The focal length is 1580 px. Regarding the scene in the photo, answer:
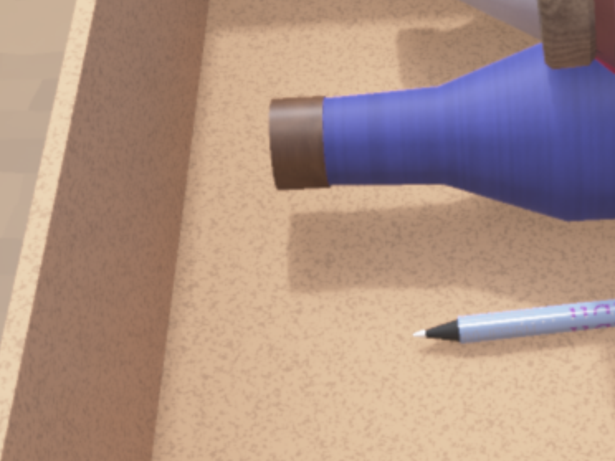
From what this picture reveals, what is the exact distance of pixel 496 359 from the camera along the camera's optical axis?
47.9 centimetres

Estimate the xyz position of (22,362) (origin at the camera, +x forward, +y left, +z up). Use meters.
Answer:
(0.344, 0.061, -0.028)

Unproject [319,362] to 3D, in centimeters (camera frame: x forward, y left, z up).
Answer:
(48.7, -0.4, -4.1)

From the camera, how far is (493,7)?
1.847 feet

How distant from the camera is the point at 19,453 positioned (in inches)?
13.30

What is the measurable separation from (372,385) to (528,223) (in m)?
0.084

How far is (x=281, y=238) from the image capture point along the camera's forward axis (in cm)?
52.7

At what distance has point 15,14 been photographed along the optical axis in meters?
0.636

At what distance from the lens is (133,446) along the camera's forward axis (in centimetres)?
44.5

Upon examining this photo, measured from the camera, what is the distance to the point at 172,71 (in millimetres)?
538

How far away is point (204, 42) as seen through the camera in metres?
0.606

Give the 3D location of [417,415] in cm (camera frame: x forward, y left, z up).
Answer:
(46.8, -3.3, -5.5)

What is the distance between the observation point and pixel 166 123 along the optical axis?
1.710 feet
